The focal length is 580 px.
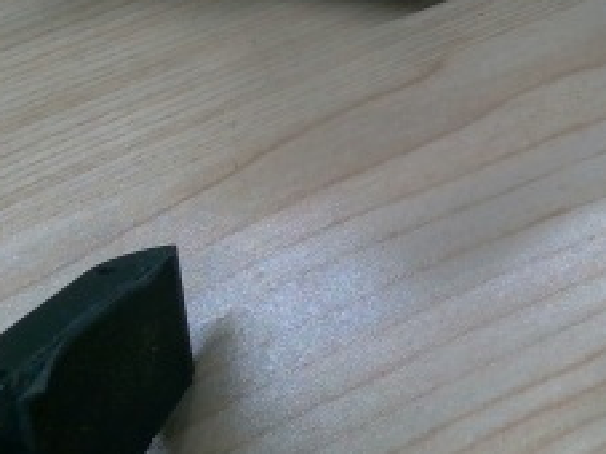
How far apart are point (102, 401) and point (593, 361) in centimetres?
7.3

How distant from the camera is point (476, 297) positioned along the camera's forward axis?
9.7cm

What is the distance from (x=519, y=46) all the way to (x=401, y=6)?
1.13 inches

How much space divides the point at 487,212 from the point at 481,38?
0.145 feet

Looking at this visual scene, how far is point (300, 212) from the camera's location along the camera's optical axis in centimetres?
11.0

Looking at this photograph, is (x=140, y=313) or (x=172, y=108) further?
(x=172, y=108)

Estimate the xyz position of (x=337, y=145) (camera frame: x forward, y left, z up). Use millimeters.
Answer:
(116, -7, 16)

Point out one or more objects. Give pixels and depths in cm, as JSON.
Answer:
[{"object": "table", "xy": [436, 158], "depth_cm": 11.1}]

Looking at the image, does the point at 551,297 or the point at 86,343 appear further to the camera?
the point at 551,297

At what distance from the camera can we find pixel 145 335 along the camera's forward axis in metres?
0.080

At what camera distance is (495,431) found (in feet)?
0.284

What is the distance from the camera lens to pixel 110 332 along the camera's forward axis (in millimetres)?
74

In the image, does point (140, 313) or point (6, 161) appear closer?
point (140, 313)

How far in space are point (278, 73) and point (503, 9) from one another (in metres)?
0.053

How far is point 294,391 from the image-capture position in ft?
0.311

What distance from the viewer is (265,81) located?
0.416ft

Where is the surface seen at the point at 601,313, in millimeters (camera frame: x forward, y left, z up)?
(92, -51, -15)

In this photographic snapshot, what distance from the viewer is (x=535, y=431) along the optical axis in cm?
8.5
